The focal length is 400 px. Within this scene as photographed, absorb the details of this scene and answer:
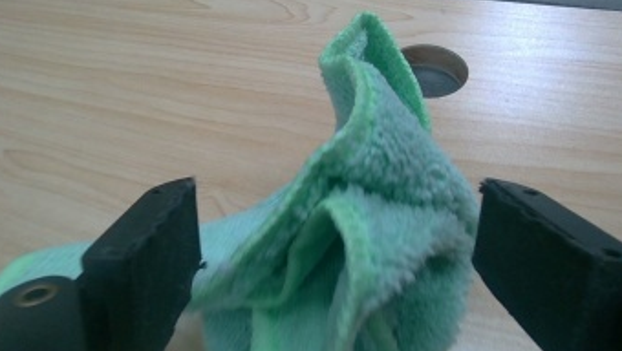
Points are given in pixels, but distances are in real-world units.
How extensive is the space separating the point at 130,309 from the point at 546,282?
0.250 feet

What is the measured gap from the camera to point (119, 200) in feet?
0.679

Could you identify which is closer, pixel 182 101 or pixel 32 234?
pixel 32 234

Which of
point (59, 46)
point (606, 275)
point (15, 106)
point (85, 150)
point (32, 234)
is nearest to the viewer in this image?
point (606, 275)

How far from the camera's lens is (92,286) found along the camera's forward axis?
6.5cm

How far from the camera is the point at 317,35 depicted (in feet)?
0.905

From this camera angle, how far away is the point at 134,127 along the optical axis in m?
0.239

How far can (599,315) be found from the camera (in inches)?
2.66

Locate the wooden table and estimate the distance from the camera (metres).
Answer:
(99, 77), 0.270 metres

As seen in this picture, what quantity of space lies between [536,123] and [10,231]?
0.927ft

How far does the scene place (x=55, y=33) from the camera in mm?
308

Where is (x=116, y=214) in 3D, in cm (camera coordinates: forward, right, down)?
(20.2, -10.0, 2.0)

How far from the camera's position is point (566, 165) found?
197 mm

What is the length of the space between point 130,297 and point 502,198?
77 millimetres

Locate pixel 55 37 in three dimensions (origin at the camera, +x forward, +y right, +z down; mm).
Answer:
(306, -200, -108)

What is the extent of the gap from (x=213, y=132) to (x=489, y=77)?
166 millimetres

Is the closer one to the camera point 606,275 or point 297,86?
point 606,275

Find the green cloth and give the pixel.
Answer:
(355, 262)

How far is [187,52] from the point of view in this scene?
0.914 ft
